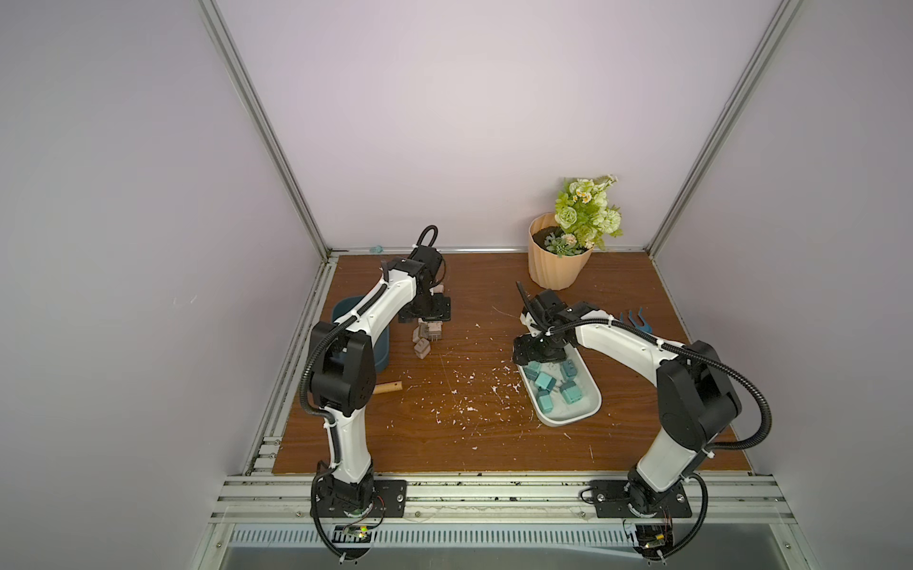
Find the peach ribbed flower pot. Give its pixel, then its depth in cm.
(548, 270), 103.1 cm
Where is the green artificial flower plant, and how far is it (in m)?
(584, 213), 0.944 m
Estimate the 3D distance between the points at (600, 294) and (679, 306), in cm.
27.1
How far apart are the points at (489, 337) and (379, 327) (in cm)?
49.3
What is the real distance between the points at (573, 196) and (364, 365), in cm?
69.7
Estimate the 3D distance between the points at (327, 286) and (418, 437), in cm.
59.5
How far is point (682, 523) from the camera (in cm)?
73.5
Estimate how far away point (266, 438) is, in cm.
86.6
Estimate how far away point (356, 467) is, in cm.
63.0
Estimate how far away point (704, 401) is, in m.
0.489
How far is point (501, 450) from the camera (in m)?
0.816
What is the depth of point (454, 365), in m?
0.954
